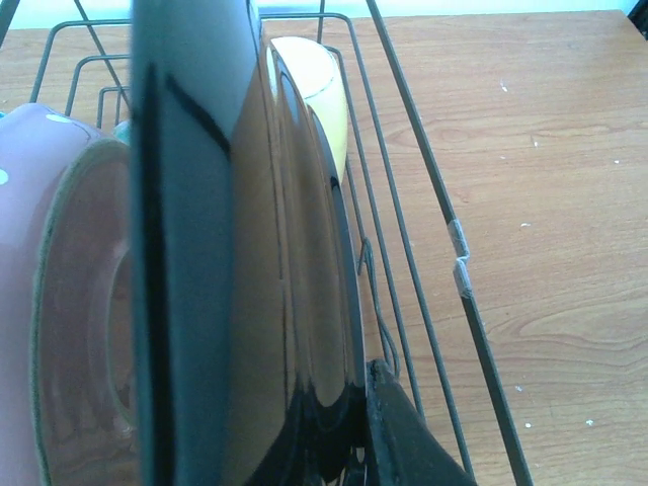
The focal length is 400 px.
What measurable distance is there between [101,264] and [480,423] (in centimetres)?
24.3

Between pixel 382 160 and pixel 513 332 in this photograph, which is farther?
pixel 382 160

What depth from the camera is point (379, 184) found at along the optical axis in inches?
13.71

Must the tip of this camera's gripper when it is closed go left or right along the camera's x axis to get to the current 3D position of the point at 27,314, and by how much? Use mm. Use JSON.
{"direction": "left", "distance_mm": 75}

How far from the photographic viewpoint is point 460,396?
26.6 cm

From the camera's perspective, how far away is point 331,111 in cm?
24.1

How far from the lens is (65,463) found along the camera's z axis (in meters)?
0.105

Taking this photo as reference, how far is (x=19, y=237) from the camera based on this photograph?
4.01 inches

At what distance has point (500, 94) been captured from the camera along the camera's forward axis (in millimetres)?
413

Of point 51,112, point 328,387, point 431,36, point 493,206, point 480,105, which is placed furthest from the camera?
point 431,36

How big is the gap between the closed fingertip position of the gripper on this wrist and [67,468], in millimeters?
77

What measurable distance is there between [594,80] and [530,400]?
14.41 inches

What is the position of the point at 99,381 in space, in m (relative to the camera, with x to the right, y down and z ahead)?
(-0.072, 0.045, 0.127)

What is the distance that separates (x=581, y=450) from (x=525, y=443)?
3.6 cm

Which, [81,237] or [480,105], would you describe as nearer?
[81,237]

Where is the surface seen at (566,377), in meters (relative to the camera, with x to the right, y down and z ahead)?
(0.170, 0.095, 0.275)

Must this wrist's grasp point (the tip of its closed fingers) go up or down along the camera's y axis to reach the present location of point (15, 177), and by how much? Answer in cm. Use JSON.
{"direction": "up", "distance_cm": 5.0}

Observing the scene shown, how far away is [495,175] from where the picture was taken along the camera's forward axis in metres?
0.360

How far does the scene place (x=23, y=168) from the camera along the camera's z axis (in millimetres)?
112

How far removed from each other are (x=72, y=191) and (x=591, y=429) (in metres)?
0.322

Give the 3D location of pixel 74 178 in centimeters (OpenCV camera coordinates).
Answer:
(-8.0, -2.0, 12.6)

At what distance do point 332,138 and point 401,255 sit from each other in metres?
0.116

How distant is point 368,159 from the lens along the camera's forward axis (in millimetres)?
360

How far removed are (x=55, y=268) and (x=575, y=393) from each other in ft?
1.021

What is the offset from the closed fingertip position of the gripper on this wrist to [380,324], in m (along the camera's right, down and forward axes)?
(0.039, 0.027, 0.190)

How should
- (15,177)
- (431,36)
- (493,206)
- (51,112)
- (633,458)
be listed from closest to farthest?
(15,177), (51,112), (633,458), (493,206), (431,36)
